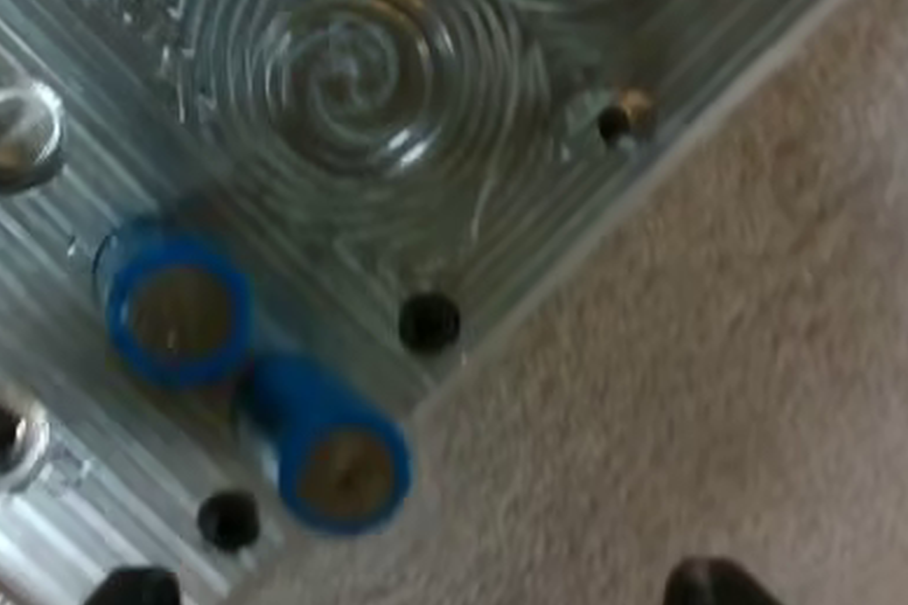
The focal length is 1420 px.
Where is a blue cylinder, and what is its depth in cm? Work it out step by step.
Location: (337, 459)
Opposite edges: (280, 492), (359, 394)
Span in the image = √((359 − 280)² + (492 − 394)²) = 126 px
Physical span ≈ 1.7 cm
Distance = focal length × physical span ÷ span in the image = 1420 × 1.7 ÷ 126 = 19.2 cm
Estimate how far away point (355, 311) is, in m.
0.23
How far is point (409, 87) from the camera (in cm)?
22.7
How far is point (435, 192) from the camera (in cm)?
22.9
